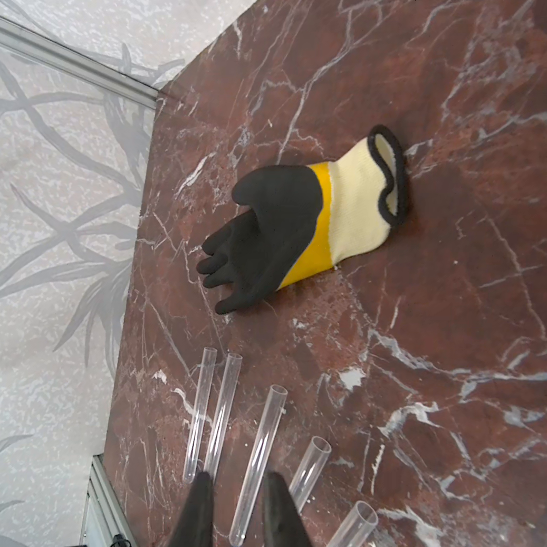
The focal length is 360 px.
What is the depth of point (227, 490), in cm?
36.2
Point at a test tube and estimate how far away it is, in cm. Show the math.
Location: (210, 351)
Edges: (187, 482), (210, 348)
Apparent span = √((210 - 187)² + (482 - 348)²) = 136 px
Real span ≈ 15.1 cm
Distance = focal length × real span / apparent span = 360 × 15.1 / 136 = 40.0 cm
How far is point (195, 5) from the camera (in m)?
0.49
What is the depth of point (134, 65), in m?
0.66
